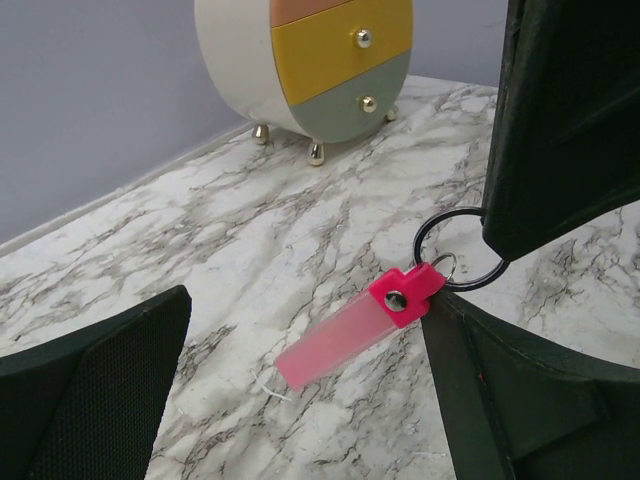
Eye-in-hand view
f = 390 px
Input: Is the point at 27,76 nearer than 40 inches to the camera or not?
1: Yes 2: No
Output: 1
Input: How far off is the point at 27,76 from the point at 520,132?
1: 7.7 inches 2: 38.2 inches 3: 22.4 inches 4: 13.1 inches
Output: 3
Input: What is the distance between the point at 547,393 and the point at 368,237, measured point to point?
1: 8.8 inches 2: 12.9 inches
Output: 2
